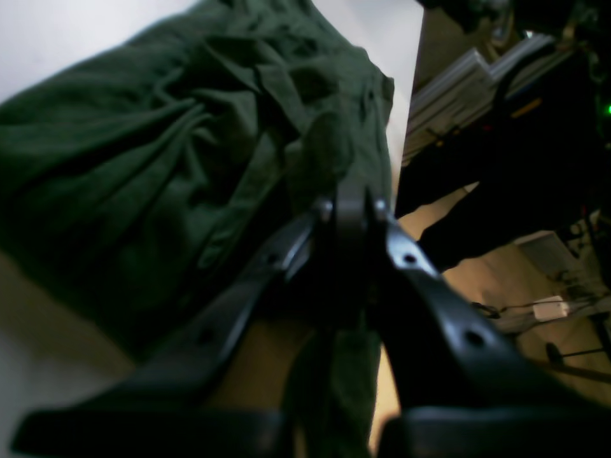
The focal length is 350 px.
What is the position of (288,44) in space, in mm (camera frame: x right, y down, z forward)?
(-15, -174, 331)

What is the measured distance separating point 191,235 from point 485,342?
16.2 cm

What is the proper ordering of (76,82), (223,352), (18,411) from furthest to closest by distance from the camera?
(76,82) → (18,411) → (223,352)

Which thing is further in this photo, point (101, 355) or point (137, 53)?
point (137, 53)

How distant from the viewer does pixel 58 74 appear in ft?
0.665

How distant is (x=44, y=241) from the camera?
16.3cm

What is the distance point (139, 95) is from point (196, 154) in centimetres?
5.1

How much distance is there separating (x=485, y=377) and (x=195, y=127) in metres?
0.208

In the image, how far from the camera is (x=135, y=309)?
17.2 centimetres

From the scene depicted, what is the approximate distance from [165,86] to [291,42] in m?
0.155

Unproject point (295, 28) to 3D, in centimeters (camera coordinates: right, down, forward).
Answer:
(-0.9, -20.1, 35.2)

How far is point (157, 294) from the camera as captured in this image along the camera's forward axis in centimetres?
17.7

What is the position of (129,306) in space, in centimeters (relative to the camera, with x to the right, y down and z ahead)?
(-8.1, 3.7, 17.2)

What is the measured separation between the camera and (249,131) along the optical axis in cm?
22.7

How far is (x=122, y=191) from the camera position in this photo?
0.181m

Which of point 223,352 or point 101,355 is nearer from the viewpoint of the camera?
point 223,352

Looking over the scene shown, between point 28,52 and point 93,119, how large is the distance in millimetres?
52

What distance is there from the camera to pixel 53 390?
0.152m

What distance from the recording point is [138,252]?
17.8 centimetres

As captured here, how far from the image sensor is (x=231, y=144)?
22.3 cm

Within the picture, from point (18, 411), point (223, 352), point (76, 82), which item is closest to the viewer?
point (223, 352)
